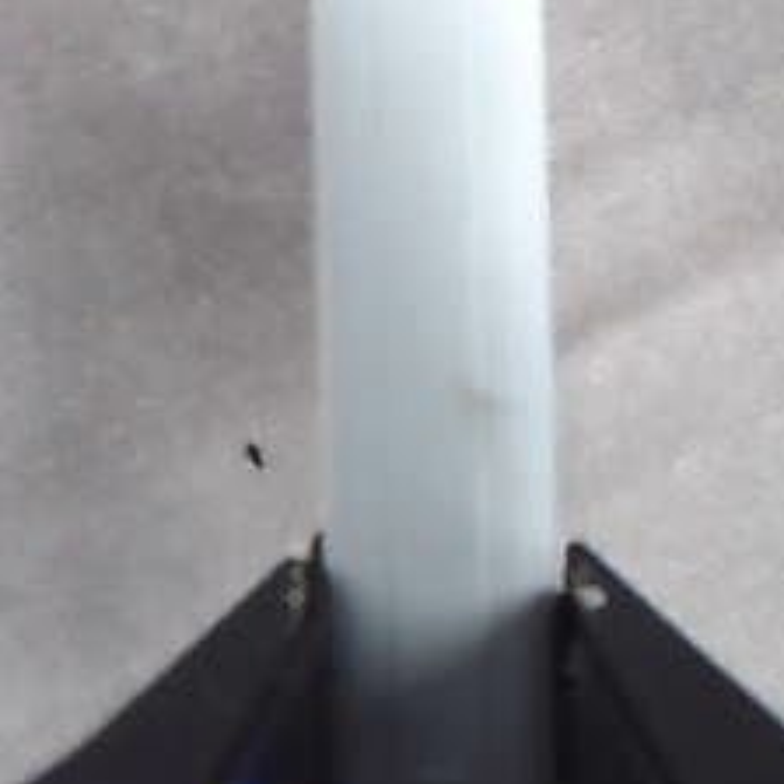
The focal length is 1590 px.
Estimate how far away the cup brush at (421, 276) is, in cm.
11.6
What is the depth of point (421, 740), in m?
0.114
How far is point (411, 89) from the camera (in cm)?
11.5
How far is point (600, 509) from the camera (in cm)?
30.9
